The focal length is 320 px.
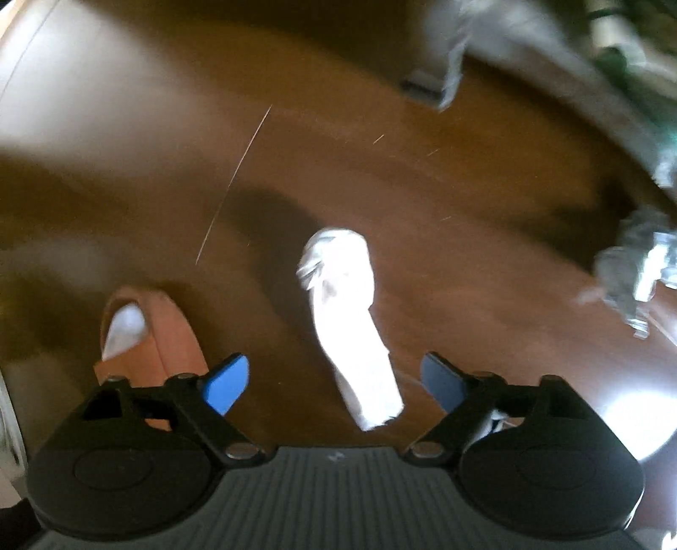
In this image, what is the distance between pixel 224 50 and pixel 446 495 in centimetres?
36.2

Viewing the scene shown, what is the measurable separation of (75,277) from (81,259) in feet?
0.096

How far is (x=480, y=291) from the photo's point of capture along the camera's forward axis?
21.1 cm

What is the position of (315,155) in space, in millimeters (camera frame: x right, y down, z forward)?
(-16, -97, 231)

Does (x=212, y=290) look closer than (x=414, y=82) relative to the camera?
No

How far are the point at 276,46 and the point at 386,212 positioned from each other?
0.632ft

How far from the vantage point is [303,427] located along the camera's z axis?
0.245m

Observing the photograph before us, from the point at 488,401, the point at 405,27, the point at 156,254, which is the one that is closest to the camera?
the point at 488,401

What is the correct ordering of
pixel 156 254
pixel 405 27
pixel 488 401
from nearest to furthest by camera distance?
pixel 488 401 → pixel 405 27 → pixel 156 254

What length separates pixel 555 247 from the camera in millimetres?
196

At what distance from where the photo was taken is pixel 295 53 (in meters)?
0.229

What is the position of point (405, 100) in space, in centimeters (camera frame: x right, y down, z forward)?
(5.4, -14.1, 21.3)

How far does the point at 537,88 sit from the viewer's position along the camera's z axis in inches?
7.41

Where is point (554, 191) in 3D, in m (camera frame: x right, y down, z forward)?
(0.168, -0.069, 0.193)

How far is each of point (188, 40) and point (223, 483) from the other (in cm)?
40.0

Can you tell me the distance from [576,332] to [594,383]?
55 millimetres

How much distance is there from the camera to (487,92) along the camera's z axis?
0.198 meters

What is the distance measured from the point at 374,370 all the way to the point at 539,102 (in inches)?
10.03

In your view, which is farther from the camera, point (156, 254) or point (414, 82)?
point (156, 254)

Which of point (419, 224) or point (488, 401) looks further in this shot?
point (419, 224)

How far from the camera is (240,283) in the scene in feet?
0.821

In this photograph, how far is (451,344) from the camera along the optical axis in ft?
0.713

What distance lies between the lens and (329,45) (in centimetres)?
22.2
